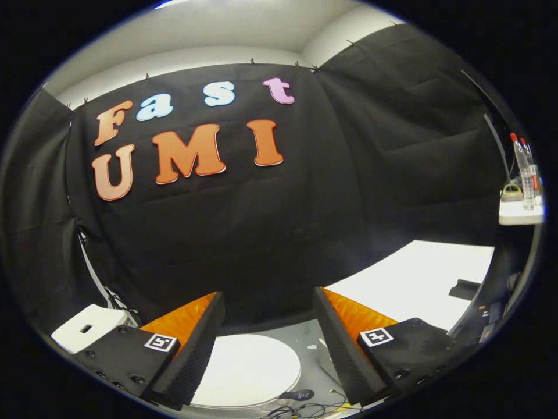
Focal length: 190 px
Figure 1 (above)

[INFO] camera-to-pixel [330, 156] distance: 1186 mm
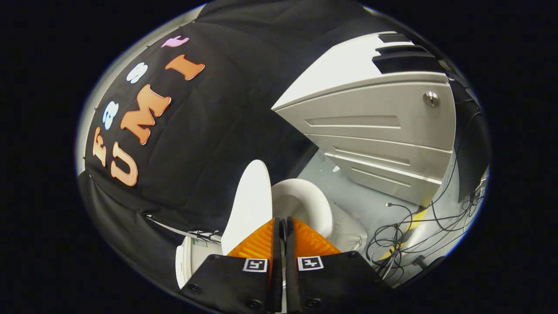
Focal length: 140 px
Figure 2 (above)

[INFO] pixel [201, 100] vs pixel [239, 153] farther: pixel [239, 153]
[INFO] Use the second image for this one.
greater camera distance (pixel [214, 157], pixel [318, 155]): pixel [318, 155]
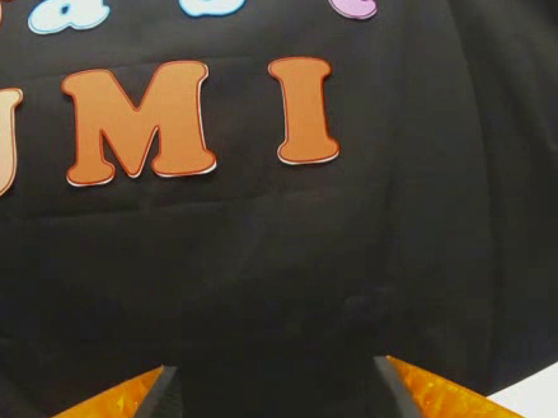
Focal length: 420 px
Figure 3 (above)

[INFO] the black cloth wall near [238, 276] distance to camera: 1108 mm
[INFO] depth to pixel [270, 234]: 1117 mm
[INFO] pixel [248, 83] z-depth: 1105 mm
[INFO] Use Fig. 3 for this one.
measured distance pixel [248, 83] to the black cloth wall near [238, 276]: 609 mm
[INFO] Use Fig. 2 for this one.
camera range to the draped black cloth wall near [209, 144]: 884 mm
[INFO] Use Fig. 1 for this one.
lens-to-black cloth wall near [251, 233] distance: 1057 mm
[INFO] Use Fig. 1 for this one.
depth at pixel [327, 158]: 1180 mm
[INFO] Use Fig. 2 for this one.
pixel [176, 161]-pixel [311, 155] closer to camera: pixel [176, 161]
